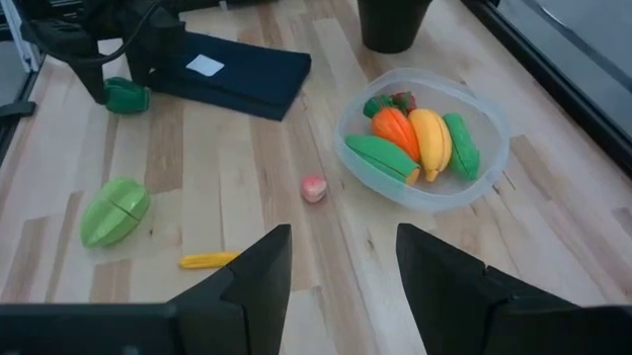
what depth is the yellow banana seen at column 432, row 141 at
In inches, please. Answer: 14.0in
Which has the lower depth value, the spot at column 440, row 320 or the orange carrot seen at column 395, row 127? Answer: the spot at column 440, row 320
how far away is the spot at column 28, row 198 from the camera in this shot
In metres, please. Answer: 0.384m
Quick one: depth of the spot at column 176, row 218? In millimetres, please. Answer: 361mm
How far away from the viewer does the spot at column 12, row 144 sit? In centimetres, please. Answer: 43.7cm
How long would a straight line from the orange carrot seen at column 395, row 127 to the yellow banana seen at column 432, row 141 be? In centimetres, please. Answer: 4.2cm
